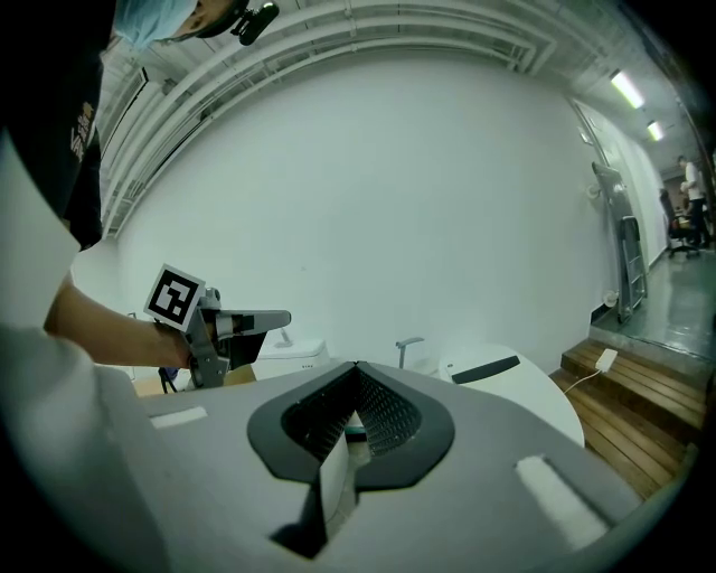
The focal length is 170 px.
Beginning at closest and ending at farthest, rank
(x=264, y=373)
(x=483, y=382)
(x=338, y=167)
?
1. (x=483, y=382)
2. (x=264, y=373)
3. (x=338, y=167)

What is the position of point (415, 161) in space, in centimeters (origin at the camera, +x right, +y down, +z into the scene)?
(27.1, -57.6, 68.9)

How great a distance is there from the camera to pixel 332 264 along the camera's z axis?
758mm

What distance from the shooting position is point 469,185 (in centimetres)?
66.3

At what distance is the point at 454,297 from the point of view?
0.701 m

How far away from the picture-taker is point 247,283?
32.30 inches

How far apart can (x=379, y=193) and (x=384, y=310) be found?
535 mm

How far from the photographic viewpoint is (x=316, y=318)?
2.570 ft

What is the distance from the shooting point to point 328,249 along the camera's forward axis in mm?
756

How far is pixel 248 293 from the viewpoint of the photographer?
0.824 meters

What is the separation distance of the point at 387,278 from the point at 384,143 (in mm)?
671

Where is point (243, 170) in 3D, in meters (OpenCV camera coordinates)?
(-0.689, -0.664, 0.785)

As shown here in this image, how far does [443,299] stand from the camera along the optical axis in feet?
2.324

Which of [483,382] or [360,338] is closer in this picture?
[483,382]

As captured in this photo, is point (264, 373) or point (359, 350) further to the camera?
point (359, 350)

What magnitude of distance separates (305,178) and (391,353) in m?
0.946

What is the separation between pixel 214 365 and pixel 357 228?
2.265 ft

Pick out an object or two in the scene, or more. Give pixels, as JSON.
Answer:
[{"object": "dustpan handle", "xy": [403, 344]}]
